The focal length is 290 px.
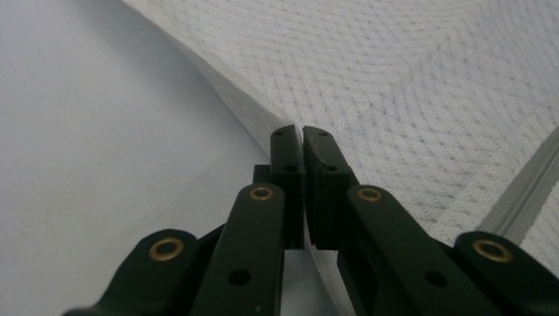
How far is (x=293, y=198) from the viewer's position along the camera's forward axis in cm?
8.4

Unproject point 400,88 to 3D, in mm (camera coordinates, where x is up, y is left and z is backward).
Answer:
(38, -66, -156)

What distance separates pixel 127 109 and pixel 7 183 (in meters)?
0.054

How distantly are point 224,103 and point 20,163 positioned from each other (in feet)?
0.290

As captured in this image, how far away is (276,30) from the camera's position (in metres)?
0.167

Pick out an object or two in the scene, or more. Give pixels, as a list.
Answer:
- zipper tape (528,187)

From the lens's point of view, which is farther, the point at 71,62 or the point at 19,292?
the point at 71,62

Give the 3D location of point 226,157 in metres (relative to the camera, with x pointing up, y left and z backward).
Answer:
(0.000, 0.023, -0.124)

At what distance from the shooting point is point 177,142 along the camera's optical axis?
124 mm

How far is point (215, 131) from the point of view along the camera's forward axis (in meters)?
0.124

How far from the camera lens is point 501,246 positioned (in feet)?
0.200

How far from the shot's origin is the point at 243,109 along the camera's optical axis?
11.9cm

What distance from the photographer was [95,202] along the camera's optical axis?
11.3cm

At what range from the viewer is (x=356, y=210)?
0.070m

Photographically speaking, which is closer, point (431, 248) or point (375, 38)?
point (431, 248)

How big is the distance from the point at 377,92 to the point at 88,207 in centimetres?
14.6

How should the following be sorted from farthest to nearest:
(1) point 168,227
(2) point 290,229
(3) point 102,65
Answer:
(3) point 102,65
(1) point 168,227
(2) point 290,229

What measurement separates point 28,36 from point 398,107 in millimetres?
193
